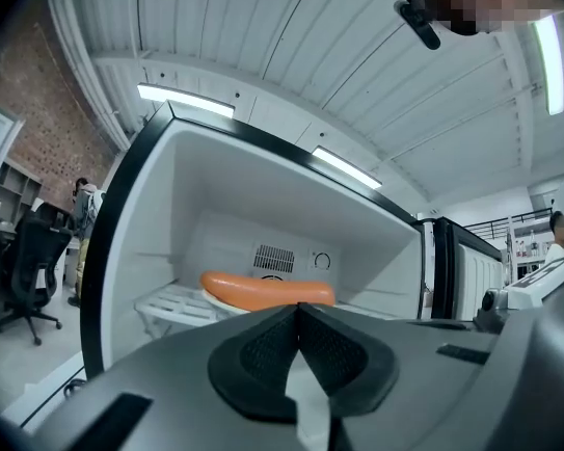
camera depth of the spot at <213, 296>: 0.15 m
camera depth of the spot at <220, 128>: 0.12 m
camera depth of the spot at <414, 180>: 2.13 m
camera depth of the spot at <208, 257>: 0.28 m
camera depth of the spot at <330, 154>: 1.71 m
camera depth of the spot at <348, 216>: 0.21 m
